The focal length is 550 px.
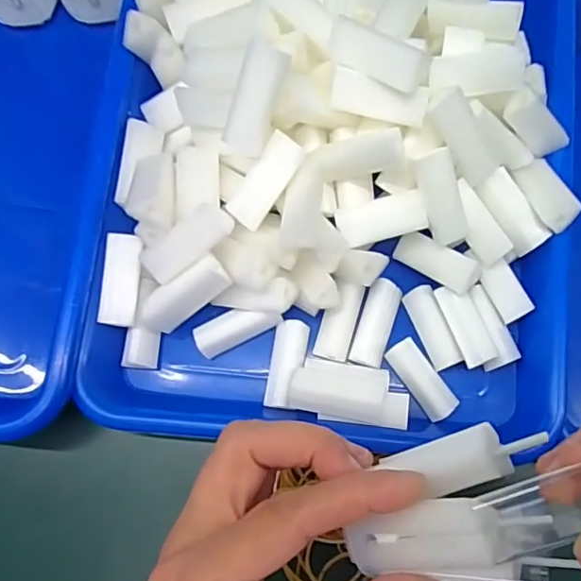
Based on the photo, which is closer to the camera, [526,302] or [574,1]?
[526,302]

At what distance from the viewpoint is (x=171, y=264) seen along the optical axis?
27.9cm

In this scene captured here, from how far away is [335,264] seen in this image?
0.892 feet

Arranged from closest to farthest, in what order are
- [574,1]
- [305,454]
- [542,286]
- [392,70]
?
1. [305,454]
2. [392,70]
3. [542,286]
4. [574,1]

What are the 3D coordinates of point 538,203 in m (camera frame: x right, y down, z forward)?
(0.129, -0.044, 0.277)

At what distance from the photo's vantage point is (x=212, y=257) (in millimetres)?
278

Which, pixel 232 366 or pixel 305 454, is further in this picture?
pixel 232 366

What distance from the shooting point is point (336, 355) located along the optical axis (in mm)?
289

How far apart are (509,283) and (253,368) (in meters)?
0.15

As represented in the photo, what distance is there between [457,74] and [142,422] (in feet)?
0.77

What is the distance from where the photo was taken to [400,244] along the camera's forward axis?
0.30m

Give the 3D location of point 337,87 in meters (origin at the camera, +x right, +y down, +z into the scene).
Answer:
(0.023, -0.093, 0.267)

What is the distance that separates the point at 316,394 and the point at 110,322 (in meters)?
0.11

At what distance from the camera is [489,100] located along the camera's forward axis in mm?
278

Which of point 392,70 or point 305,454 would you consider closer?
point 305,454

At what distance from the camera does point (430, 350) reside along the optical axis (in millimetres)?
288

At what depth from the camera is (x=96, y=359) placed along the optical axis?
286mm

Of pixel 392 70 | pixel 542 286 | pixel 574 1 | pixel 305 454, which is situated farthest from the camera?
pixel 574 1

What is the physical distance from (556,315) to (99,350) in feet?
0.77

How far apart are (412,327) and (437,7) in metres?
0.16

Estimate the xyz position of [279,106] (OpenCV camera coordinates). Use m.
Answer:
(-0.004, -0.083, 0.265)

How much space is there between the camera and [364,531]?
0.583 ft

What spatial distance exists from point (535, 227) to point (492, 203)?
0.03 metres
